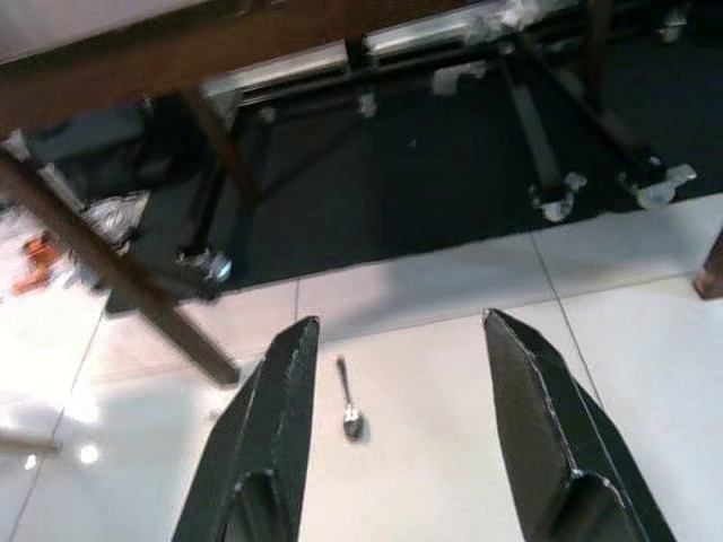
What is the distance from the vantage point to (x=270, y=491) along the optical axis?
0.227ft

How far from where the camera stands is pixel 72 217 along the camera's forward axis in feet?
1.910

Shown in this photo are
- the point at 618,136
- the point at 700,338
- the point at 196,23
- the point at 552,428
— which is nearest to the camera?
the point at 552,428

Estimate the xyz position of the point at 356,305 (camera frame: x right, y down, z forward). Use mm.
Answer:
(-17, 77, 964)

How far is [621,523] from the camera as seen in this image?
6.5 centimetres

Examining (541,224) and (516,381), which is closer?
(516,381)

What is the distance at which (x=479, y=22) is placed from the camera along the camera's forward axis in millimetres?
1267

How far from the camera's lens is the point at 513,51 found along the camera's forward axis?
1257 mm

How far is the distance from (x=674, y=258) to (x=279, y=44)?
0.822 m

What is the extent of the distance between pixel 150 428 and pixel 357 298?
1.576ft

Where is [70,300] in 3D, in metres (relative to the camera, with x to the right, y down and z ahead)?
(-0.762, 0.084, 1.190)

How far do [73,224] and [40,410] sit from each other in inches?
25.04

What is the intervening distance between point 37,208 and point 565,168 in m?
0.969

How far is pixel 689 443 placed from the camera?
2.189 feet

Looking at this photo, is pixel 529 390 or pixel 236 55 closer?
pixel 529 390

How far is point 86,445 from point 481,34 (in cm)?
138.5

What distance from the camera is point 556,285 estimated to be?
0.889 m

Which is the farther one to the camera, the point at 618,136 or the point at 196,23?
the point at 618,136

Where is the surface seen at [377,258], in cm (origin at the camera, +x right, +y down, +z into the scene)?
(3.0, -2.4, 102.1)

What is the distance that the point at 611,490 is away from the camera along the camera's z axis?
66 millimetres

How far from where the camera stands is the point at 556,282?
892 millimetres

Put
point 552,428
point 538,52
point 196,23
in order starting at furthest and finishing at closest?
point 538,52, point 196,23, point 552,428

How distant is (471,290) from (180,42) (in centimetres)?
68.0
